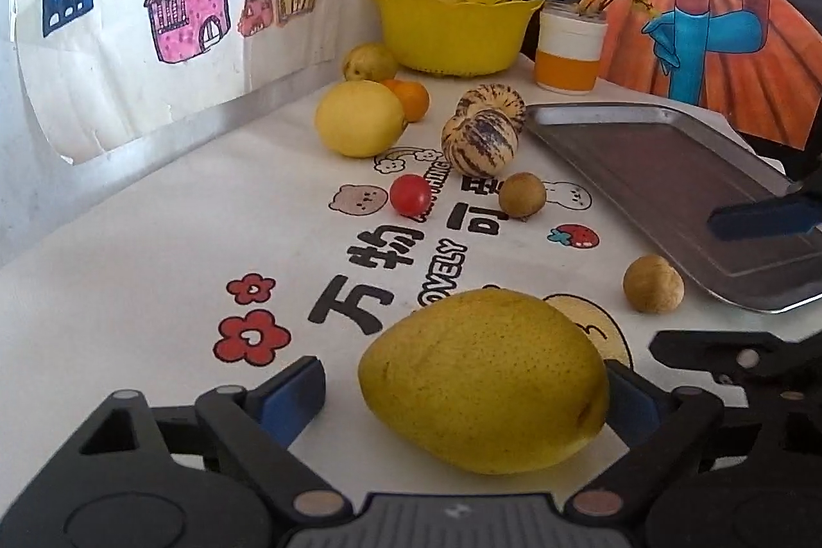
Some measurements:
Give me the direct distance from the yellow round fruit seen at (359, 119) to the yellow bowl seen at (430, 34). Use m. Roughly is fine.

I get 0.24 metres.

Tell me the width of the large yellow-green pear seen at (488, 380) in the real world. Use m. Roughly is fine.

0.06 metres or so.

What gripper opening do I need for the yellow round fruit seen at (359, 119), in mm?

Probably around 55 millimetres.

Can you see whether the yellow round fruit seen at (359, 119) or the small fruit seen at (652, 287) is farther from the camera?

I think the yellow round fruit.

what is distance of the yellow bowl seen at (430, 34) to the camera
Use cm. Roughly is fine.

The camera is 48 centimetres from the yellow bowl seen at (430, 34).

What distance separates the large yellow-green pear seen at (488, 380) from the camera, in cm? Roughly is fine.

I'd say 11 centimetres.

